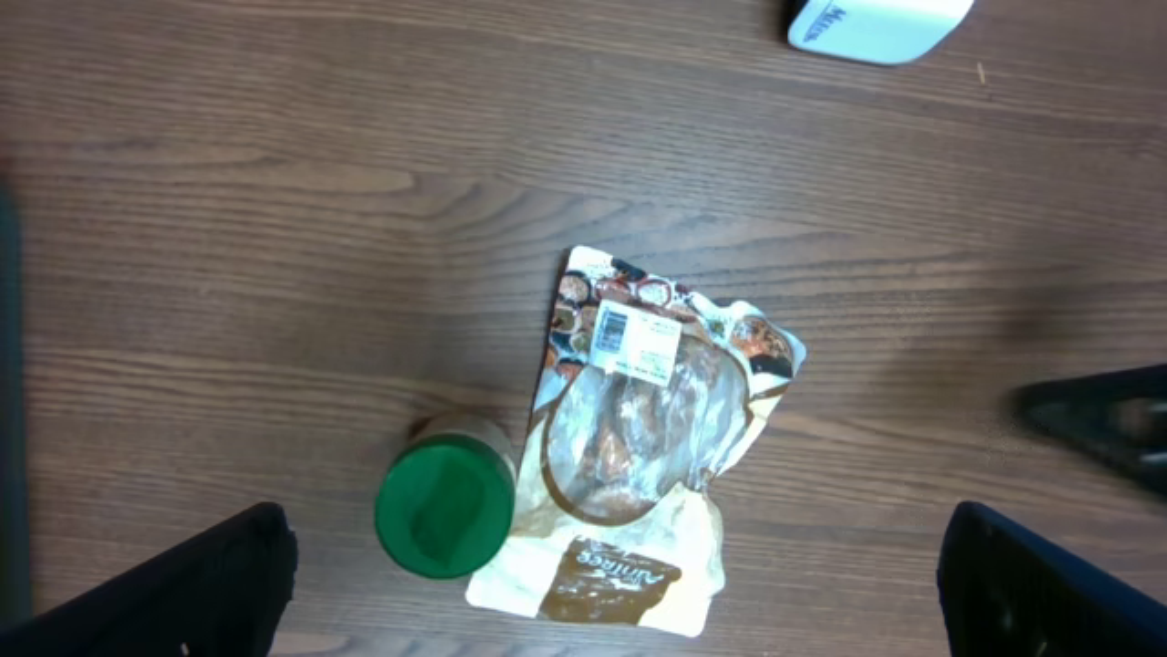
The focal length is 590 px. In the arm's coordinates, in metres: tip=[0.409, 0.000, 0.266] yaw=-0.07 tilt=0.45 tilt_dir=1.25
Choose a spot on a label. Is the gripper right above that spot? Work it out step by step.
Label: at (639, 336)
Going straight down, the gripper lands at: (532, 375)
Offset right in the picture ~ 0.060 m
Offset up in the picture ~ 0.025 m
Picture right, in the arm's axes = (cos(yaw), sin(yaw)) = (cos(-0.07), sin(-0.07)) = (0.998, -0.070)
Picture up, in the arm's axes = (-sin(yaw), cos(yaw)) = (0.070, 0.998)
Move = offset right * picture right + offset up * picture up = 0.060 * (0.998, -0.070) + 0.025 * (0.070, 0.998) = (0.062, 0.021) m
Target = tip + move = (0.409, 0.000) + (0.062, 0.021) = (0.471, 0.021) m
Distance to move = sqrt(0.062**2 + 0.021**2) = 0.065 m
Lined up (within 0.02 m)? 0.065 >= 0.02, so no
